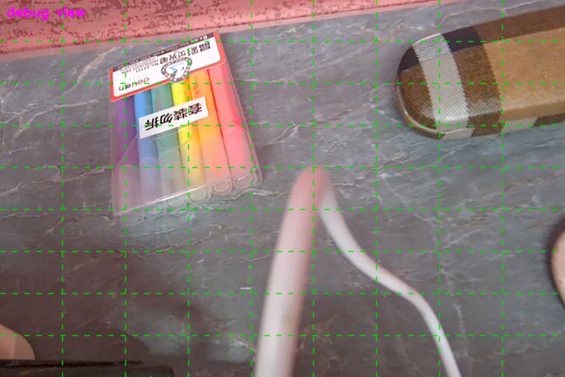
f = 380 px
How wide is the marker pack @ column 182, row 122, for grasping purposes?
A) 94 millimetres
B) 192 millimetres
A)
